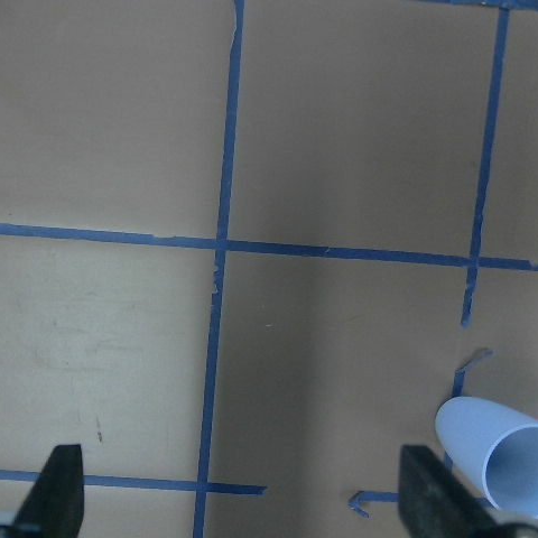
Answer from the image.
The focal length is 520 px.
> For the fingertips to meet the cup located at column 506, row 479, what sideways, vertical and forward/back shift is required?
right: 261 mm; down: 158 mm; forward: 282 mm
